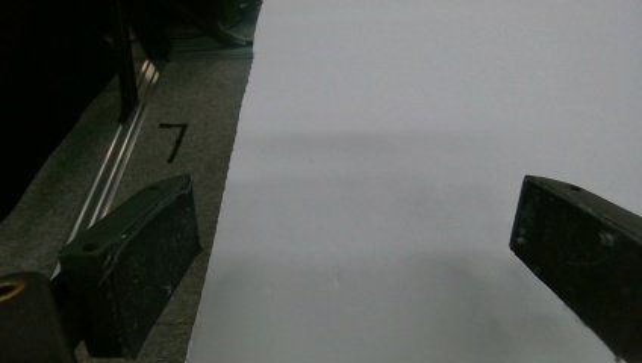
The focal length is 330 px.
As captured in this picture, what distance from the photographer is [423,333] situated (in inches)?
4.28

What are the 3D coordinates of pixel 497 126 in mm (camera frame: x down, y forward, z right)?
(-26, 156, 85)

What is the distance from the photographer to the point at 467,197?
0.447 feet

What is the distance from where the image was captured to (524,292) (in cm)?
11.4

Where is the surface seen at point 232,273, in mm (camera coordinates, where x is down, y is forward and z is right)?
(35, 125, -33)

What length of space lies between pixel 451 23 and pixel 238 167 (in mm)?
162

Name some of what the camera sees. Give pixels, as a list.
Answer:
- grey carpet [114, 197]

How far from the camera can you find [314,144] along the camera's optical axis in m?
0.158

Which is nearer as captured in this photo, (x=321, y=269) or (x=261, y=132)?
(x=321, y=269)

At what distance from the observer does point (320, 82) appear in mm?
183

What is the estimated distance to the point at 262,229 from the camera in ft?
0.441

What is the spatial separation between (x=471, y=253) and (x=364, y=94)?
0.096 m

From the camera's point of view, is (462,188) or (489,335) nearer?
(489,335)

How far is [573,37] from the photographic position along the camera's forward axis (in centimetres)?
19.0

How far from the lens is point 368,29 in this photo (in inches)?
8.20

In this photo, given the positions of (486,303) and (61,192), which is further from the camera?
(61,192)

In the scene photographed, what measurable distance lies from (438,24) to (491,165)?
0.110m

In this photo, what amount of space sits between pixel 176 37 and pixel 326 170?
109.5cm
